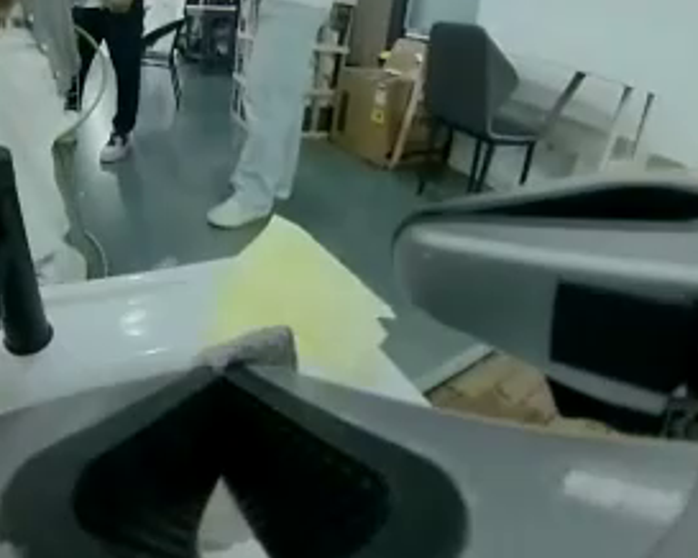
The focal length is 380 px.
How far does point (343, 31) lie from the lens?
2.017 metres

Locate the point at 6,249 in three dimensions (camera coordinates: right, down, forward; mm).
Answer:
(-228, -7, 196)

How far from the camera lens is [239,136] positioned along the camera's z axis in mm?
2102

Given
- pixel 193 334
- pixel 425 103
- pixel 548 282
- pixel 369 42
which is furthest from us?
pixel 369 42

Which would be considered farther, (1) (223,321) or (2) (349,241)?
(2) (349,241)

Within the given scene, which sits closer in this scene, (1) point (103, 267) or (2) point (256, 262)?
(2) point (256, 262)

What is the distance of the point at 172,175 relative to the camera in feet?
5.147

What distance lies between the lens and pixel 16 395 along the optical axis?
0.235 m

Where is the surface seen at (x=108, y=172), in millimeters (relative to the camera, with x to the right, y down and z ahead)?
(-1064, -447, 1455)

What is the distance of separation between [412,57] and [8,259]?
2.416m

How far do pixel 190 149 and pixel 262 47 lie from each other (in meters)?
0.896

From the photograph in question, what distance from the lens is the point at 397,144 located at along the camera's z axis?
6.849 ft

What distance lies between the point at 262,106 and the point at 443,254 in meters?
1.322

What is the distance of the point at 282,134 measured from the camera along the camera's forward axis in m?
1.322

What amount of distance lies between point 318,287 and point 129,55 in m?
1.625

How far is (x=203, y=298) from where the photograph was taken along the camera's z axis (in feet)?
1.220

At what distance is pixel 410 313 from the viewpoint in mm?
1298

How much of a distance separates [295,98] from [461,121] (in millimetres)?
697

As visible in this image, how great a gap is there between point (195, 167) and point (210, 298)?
1.525 m

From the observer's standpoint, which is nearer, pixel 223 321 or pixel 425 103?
pixel 223 321

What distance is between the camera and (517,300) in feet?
0.312

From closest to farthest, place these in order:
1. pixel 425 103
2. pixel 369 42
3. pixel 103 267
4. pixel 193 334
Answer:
pixel 193 334 → pixel 103 267 → pixel 425 103 → pixel 369 42

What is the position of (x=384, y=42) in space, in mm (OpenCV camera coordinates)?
(409, -1919, 2926)
